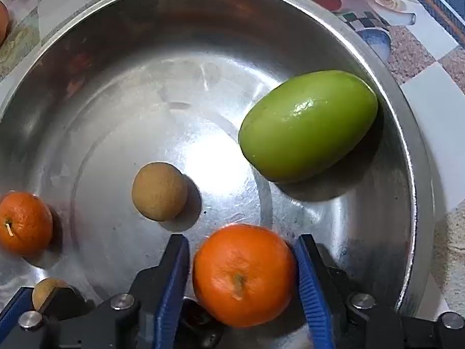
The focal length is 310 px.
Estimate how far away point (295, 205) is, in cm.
13.1
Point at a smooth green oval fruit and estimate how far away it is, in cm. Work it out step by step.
Location: (309, 122)
Edge pixels: (253, 165), (362, 80)
Size in the image = √((362 − 253)² + (165 − 80)²) = 138 px
Actual size ≈ 4.9 cm
Depth = focal length × actual size / size in the image = 310 × 4.9 / 138 = 11.0 cm
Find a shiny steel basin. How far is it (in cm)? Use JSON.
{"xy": [159, 71], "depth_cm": 15.9}
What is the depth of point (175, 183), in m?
0.126
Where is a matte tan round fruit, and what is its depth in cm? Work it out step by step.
Location: (159, 186)
Edge pixels: (154, 220), (165, 162)
Size in the image = √((165 − 154)² + (220 − 162)²) = 59 px
Actual size ≈ 2.5 cm
Depth = focal length × actual size / size in the image = 310 × 2.5 / 59 = 13.1 cm
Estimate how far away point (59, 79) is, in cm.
15.8
